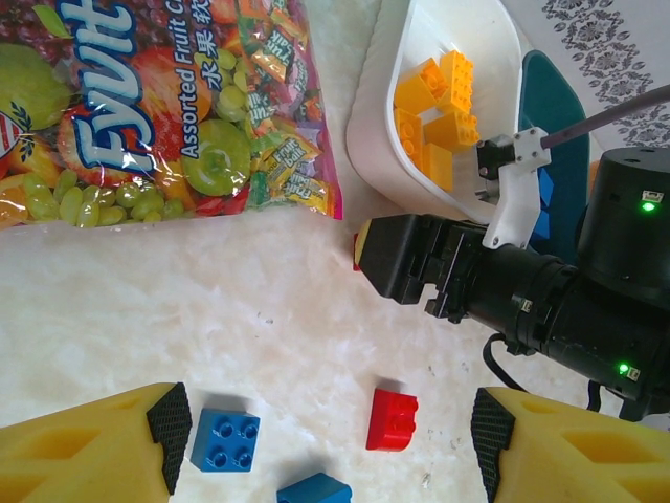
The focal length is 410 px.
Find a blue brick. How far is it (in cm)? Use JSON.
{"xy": [224, 440], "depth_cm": 23.8}
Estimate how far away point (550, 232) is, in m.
0.504
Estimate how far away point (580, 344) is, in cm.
21.1
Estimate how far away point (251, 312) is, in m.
0.281
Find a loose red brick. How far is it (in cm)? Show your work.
Position in the image: (393, 418)
Edge pixels: (389, 450), (396, 393)
Span in the image = sqrt((396 - 389)^2 + (450 - 393)^2) = 57 px
Actual span: about 4.5 cm
Distance from the camera = focal length * actual span / span in the image = 410 * 4.5 / 57 = 32.4 cm
